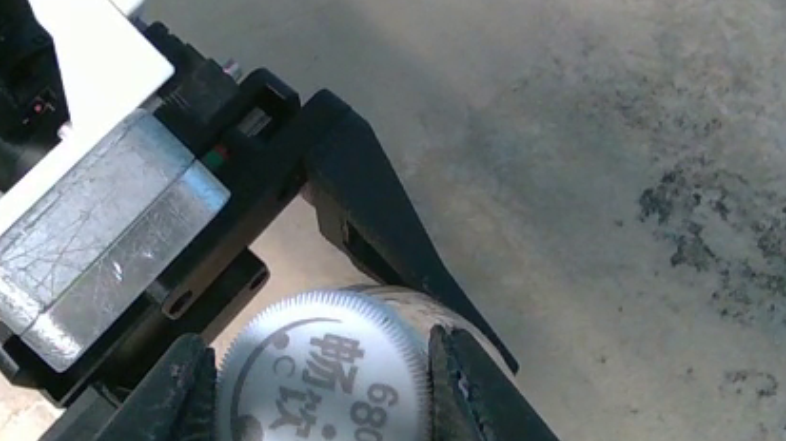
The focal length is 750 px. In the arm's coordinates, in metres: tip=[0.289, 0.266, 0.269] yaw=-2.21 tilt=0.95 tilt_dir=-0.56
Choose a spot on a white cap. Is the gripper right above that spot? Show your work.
White cap: at (324, 424)
Going straight down, the gripper lands at: (325, 371)
Error right in the image ~ 0.001 m
Error up in the image ~ -0.006 m
Image right, in the arm's axes = (cos(yaw), sin(yaw)) = (cos(-2.21), sin(-2.21)) = (-0.597, -0.803)
Image up, in the arm's axes = (-sin(yaw), cos(yaw)) = (0.803, -0.597)
Move = error right * image right + error up * image up = 0.001 * (-0.597, -0.803) + (-0.006) * (0.803, -0.597) = (-0.005, 0.003) m
New position = tip + move = (0.289, 0.266) + (-0.005, 0.003) = (0.284, 0.269) m
Length of the move = sqrt((-0.005)**2 + 0.003**2) = 0.006 m
Lined up (within 0.02 m)? 0.006 < 0.02, so yes
